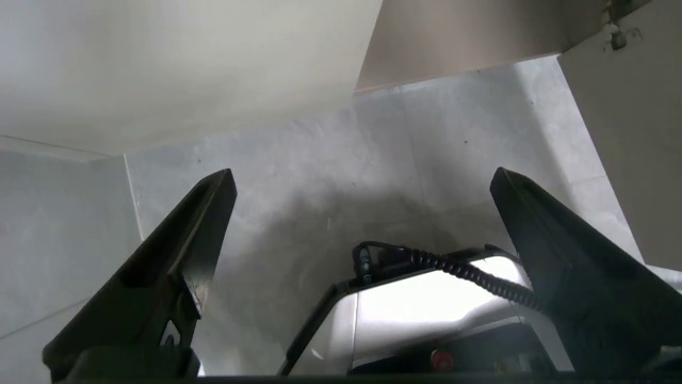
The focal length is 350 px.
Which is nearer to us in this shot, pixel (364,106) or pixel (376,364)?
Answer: pixel (376,364)
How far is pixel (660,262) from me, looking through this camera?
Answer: 23.1 inches
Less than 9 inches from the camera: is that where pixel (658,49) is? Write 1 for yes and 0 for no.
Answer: 0
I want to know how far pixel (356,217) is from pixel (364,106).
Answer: 9.0 inches
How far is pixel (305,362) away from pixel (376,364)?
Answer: 3.8 inches
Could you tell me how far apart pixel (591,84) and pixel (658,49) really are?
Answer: 4.6 inches
